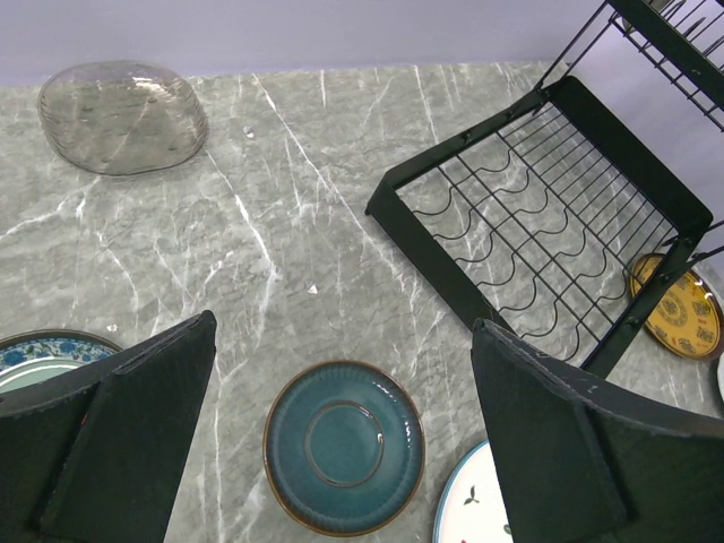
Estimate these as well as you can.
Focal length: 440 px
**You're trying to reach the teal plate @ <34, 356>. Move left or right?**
From what I can see, left.

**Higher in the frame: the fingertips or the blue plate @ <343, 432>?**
In the frame, the fingertips appear higher than the blue plate @ <343, 432>.

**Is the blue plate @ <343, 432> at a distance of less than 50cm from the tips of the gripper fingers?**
yes

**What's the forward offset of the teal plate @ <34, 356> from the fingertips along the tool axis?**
78mm along the approach axis.

